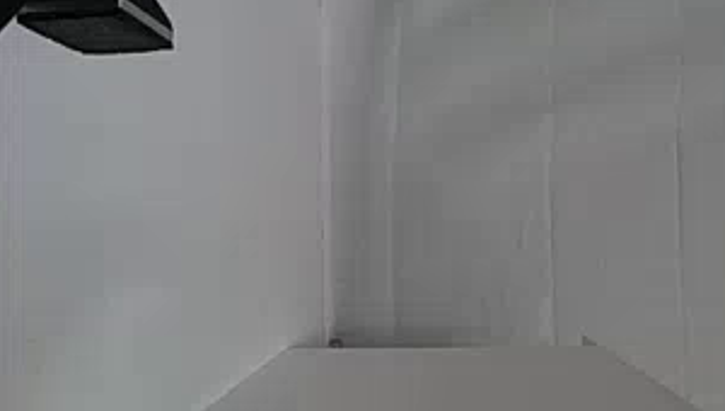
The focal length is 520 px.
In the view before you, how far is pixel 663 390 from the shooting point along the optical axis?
42.5 cm

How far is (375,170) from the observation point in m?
0.959

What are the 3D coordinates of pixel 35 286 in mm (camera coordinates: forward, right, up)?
(272, -160, -40)

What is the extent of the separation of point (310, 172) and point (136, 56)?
476 mm

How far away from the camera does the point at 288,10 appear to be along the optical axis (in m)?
0.767

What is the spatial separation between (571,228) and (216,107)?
66.2 cm

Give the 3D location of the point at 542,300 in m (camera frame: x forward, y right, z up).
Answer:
(0.901, 0.325, -0.171)

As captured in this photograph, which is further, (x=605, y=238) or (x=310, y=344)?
(x=605, y=238)

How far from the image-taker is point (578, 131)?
3.015 feet

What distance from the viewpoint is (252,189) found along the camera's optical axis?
1.930 feet

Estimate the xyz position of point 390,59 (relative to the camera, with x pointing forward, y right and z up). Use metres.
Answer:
(0.972, 0.054, 0.265)

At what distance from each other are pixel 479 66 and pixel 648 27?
31.7 cm

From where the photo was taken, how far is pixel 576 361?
21.34 inches

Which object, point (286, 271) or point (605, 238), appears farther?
point (605, 238)

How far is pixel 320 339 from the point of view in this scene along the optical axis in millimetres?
878

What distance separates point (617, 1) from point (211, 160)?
816 millimetres

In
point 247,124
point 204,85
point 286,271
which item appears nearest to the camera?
point 204,85

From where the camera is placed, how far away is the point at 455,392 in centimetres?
45.1

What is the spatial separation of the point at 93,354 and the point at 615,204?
85.2 centimetres

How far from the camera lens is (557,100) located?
929 millimetres

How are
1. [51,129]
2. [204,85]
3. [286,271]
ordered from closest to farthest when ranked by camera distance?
[51,129] < [204,85] < [286,271]

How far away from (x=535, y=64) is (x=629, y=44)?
0.577 feet
